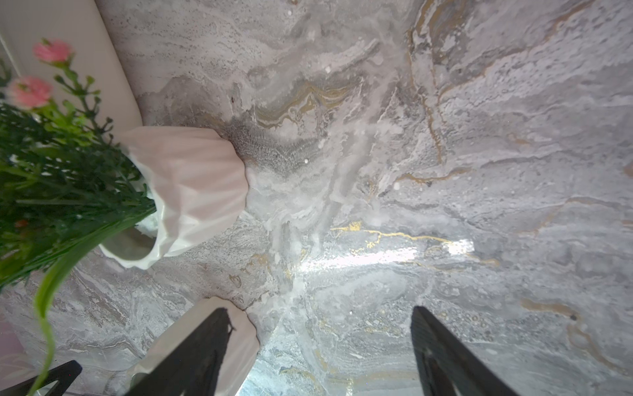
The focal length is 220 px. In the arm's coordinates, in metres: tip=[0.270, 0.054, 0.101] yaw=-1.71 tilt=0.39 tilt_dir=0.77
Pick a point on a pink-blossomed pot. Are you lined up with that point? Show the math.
Pink-blossomed pot: pixel (190, 165)
Where the gripper would land: (353, 235)
Offset right in the picture ≈ -0.102 m
Offset up in the picture ≈ 0.054 m
Picture right, in the arm's axes = (cos(yaw), sin(yaw)) = (cos(-1.71), sin(-1.71)) = (-0.139, -0.990)
Picture up, in the arm's axes = (-sin(yaw), cos(yaw)) = (0.990, -0.139)
Move = offset right * picture right + offset up * picture up = -0.102 * (-0.139, -0.990) + 0.054 * (0.990, -0.139) = (0.068, 0.093) m
Goal = tip + move = (0.270, 0.054) + (0.068, 0.093) = (0.338, 0.147) m
Distance to move = sqrt(0.068^2 + 0.093^2) = 0.115 m
Lined up (within 0.02 m)? 0.115 >= 0.02, so no
